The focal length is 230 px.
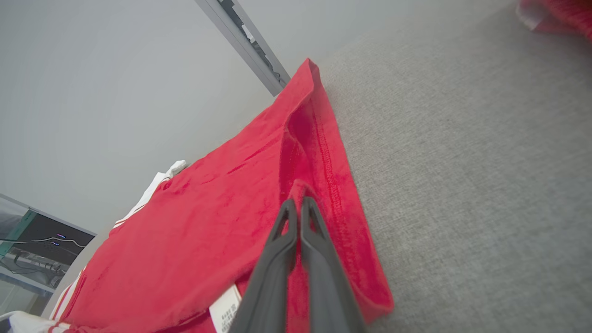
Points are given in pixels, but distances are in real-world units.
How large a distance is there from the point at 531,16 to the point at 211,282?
26.6cm

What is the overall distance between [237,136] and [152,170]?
2.118 ft

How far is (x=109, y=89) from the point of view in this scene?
58.8 cm

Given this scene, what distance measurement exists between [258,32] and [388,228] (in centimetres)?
59.0

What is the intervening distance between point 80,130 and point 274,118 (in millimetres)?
742

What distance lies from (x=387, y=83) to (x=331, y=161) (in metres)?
0.09

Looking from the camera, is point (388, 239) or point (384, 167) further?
point (384, 167)

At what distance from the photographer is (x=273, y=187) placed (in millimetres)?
178

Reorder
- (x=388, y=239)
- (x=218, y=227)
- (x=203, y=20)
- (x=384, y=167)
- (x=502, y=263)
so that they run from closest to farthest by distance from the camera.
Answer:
(x=502, y=263)
(x=388, y=239)
(x=384, y=167)
(x=218, y=227)
(x=203, y=20)

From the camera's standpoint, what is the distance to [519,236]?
0.284 feet

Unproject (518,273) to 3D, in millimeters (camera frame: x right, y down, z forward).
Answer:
(84, 33, 81)

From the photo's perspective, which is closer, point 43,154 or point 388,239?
point 388,239

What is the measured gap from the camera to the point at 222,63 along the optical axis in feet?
1.88

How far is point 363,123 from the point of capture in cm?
17.2

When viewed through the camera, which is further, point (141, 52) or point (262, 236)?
point (141, 52)

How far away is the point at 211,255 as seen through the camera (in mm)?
177

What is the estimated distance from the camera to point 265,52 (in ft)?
1.88

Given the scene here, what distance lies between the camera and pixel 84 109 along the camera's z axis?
0.61m

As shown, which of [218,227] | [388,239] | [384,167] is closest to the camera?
[388,239]

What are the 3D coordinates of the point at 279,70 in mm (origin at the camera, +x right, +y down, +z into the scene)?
(-41, -303, 606)

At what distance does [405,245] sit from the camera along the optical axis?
108 millimetres

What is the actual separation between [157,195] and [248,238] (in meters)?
0.23

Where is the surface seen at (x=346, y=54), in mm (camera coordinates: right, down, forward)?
(62, -158, 275)
